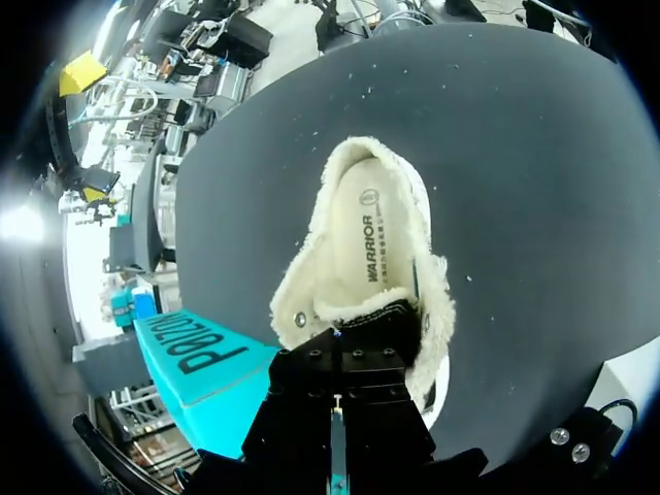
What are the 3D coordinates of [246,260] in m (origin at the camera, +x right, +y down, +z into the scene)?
(-0.124, 0.010, 0.287)

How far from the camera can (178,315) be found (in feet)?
1.289

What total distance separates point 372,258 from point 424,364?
9.4 cm

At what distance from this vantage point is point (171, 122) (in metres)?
2.004

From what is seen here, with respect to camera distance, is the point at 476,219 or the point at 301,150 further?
the point at 301,150

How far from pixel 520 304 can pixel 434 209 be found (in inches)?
4.33

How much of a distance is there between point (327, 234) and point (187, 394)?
0.683 feet

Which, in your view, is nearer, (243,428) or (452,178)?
(452,178)

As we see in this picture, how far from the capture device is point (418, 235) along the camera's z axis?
103 millimetres

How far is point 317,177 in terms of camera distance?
0.218 meters

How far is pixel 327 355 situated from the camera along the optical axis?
0.083m

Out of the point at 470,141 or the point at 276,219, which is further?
the point at 276,219

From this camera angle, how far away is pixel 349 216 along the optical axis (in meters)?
0.168

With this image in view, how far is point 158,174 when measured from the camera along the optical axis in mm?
779

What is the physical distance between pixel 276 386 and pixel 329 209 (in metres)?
0.124

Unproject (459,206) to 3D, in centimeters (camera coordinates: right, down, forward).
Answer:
(9.8, -3.7, 15.1)

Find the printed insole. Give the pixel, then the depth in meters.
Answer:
(370, 232), 0.162 meters

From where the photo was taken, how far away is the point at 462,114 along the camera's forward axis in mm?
137
